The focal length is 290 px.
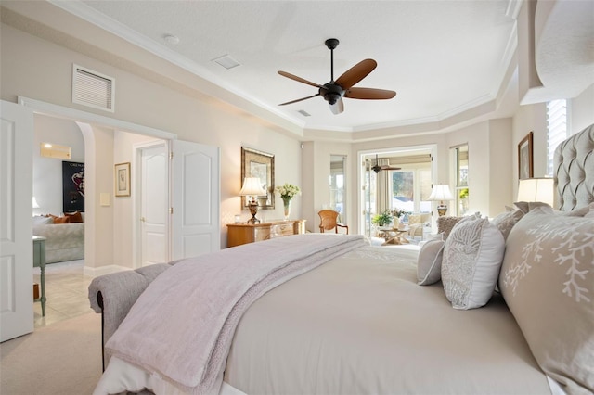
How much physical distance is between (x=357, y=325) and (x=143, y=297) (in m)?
1.04

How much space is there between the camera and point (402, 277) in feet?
4.99

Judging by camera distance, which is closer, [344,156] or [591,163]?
[591,163]

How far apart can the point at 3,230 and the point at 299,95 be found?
377cm

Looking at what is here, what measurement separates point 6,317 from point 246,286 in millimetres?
2507

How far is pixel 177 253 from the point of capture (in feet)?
11.9

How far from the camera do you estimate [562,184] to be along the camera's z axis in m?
2.02

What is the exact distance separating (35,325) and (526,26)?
4.84 metres

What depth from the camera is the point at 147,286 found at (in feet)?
5.11

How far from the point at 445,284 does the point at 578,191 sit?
1331 millimetres

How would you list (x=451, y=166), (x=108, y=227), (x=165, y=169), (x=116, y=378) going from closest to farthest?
(x=116, y=378) → (x=165, y=169) → (x=108, y=227) → (x=451, y=166)

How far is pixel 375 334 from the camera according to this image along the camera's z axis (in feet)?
3.02

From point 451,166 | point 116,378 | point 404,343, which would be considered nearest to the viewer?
point 404,343

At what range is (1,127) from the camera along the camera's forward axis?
7.48ft

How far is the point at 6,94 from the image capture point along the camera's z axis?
7.72ft

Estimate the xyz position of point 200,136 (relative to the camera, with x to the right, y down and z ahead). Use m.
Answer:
(-1.38, -0.86, 4.07)

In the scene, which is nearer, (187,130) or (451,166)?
(187,130)

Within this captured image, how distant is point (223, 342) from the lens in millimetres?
1098

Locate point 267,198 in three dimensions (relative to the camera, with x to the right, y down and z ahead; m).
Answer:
(-0.54, 0.03, 5.32)

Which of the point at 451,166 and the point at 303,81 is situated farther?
the point at 451,166

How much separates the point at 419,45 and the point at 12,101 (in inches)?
152

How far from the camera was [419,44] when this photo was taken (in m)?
3.09

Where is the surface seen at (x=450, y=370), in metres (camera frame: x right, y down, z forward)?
(0.42, 0.47, 0.78)
